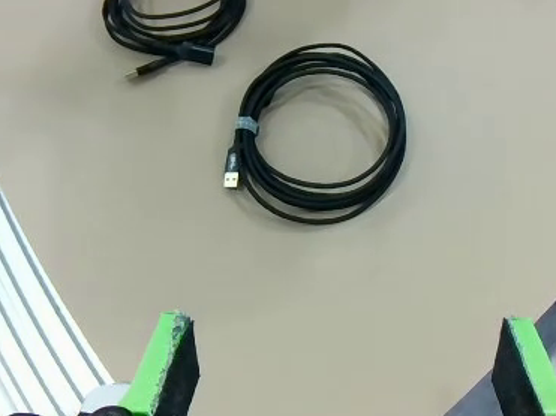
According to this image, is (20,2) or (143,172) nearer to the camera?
(143,172)

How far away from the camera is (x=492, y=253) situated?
0.420 meters

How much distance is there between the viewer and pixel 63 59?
0.498 meters

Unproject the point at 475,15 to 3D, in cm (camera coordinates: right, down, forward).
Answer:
(20.3, -19.9, 51.0)

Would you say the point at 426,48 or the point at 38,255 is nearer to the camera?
the point at 38,255

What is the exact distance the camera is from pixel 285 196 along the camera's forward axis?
42.5 centimetres

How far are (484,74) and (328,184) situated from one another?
199mm

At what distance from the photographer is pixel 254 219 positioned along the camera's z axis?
1.429 ft

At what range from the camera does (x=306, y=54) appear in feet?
1.543

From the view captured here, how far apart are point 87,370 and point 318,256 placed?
287mm

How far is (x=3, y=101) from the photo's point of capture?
0.482 metres

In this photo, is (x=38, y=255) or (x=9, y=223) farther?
(x=9, y=223)

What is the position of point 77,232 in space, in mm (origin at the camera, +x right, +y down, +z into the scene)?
(-169, 22, 435)

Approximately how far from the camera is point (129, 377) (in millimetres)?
392

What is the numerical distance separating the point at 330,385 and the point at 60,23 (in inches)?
17.23

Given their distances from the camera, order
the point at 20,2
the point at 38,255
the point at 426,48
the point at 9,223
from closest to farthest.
the point at 38,255 → the point at 426,48 → the point at 20,2 → the point at 9,223

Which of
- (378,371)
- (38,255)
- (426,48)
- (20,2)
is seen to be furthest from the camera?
(20,2)

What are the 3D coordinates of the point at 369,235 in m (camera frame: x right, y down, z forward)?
(0.073, 0.022, 0.429)

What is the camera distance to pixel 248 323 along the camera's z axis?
0.406m

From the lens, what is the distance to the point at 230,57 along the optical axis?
49.3cm

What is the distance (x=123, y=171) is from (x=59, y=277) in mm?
106

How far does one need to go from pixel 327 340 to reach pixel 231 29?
0.299m

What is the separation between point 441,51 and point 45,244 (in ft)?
1.322
